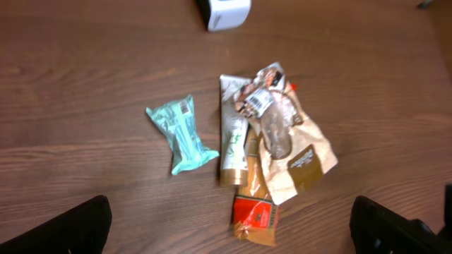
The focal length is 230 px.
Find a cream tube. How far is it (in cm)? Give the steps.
Location: (234, 123)
Opposite edges: (222, 130), (246, 130)
Span in pixels = 246 − 222 = 24 px
Physical span ≈ 4.4 cm
Distance = focal length × physical span / span in pixels = 230 × 4.4 / 24 = 42.2 cm
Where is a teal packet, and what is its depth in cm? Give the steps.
Location: (171, 116)
Opposite edges: (169, 102), (197, 167)
Span in pixels = √((197 − 169)² + (167 − 102)²) = 71 px
Physical span ≈ 11.9 cm
Distance = focal length × physical span / span in pixels = 230 × 11.9 / 71 = 38.5 cm
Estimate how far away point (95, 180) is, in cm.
34.6
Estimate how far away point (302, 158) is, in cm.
40.5
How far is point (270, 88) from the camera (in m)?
0.42
